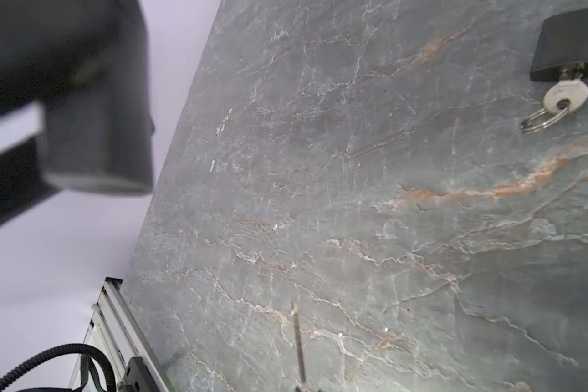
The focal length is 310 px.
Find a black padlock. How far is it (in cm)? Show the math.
Location: (580, 36)
Edge pixels: (574, 11), (584, 77)
Apparent size = √((584 - 574)² + (77 - 11)²) = 67 px
Physical size ≈ 3.1 cm
Depth = focal length × physical size / apparent size = 310 × 3.1 / 67 = 14.3 cm
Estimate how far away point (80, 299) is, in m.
0.54
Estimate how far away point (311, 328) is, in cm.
22.6
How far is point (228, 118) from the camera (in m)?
0.39
